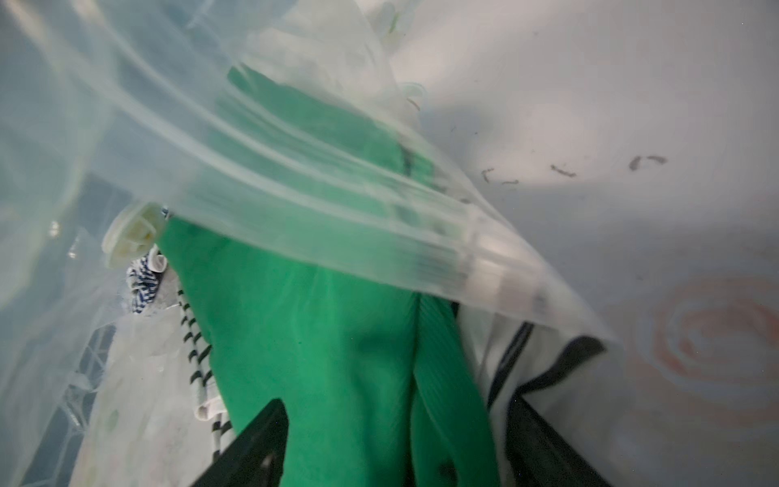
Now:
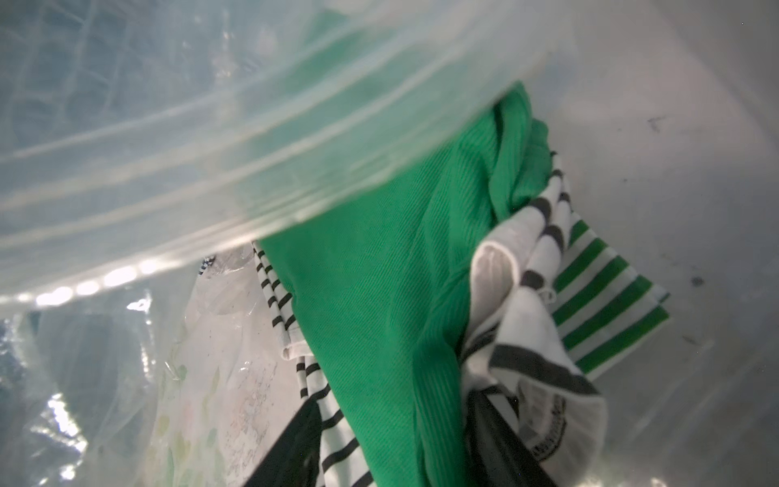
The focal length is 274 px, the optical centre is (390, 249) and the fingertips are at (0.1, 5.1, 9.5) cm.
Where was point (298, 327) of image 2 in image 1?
[214, 382]
